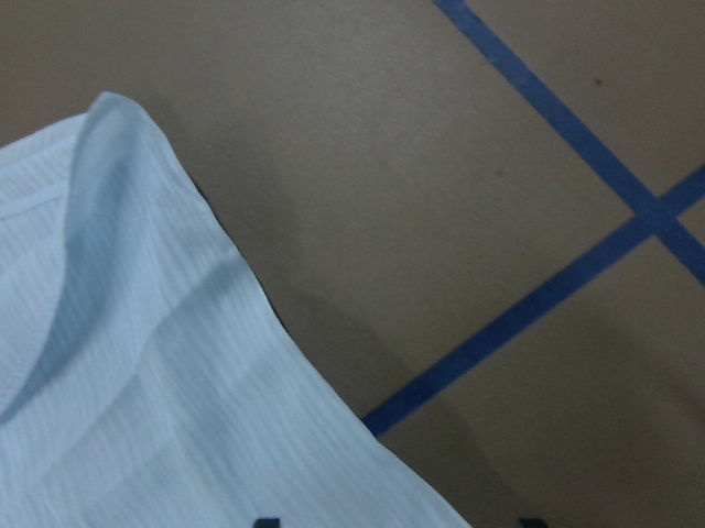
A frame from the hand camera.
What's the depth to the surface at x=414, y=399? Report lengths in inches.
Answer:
8.1 in.
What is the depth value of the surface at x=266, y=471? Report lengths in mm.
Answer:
206 mm.
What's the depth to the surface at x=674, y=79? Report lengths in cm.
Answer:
20.6 cm.
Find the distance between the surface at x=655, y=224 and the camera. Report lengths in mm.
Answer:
199 mm.
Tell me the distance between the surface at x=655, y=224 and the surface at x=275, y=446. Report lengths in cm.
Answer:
17.4 cm.
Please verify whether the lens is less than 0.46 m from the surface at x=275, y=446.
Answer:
Yes.
